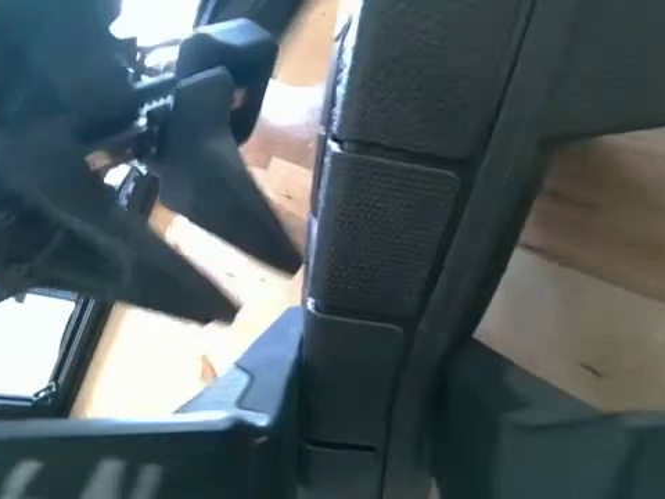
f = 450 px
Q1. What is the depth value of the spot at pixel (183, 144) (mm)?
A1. 144 millimeters

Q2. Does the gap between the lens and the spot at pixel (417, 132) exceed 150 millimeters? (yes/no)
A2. no

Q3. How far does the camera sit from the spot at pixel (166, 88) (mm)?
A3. 149 millimeters

